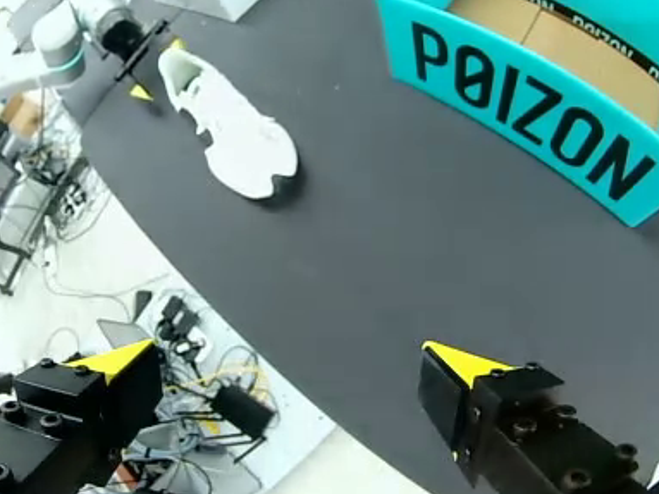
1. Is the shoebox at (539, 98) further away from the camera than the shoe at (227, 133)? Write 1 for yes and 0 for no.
0
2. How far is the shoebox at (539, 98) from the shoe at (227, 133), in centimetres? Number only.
36.8
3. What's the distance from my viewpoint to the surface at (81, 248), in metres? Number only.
1.588
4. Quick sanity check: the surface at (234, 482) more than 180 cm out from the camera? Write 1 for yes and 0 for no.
0
